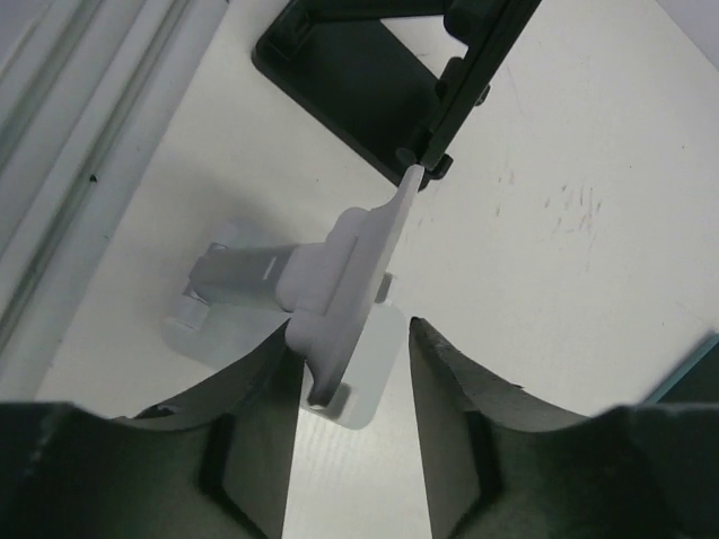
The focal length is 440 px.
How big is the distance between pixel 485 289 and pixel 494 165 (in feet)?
0.269

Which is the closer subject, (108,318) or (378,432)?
(108,318)

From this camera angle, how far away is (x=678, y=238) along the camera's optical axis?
0.380 m

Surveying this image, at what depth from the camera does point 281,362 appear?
105 millimetres

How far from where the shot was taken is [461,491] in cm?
6.7

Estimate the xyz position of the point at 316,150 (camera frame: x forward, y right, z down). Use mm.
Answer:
(232, -22, -62)

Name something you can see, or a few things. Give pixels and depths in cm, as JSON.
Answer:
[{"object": "angled black stand", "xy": [349, 78], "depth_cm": 23.6}, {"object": "small white folding phone stand", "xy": [336, 281], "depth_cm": 10.9}]

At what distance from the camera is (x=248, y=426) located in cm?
7.4

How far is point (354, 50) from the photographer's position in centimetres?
23.9

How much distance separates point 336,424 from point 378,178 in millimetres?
133

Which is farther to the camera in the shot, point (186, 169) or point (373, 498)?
point (373, 498)

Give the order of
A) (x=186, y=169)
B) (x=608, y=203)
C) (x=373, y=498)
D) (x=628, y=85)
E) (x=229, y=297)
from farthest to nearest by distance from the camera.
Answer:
(x=628, y=85)
(x=608, y=203)
(x=373, y=498)
(x=186, y=169)
(x=229, y=297)

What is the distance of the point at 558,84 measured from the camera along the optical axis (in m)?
0.325

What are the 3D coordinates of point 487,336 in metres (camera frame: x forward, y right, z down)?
(0.272, 0.079, 0.041)

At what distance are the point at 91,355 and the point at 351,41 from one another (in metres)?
0.199

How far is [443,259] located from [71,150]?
19.5cm

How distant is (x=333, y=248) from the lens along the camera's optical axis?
0.377ft

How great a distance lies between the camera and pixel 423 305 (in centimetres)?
25.3
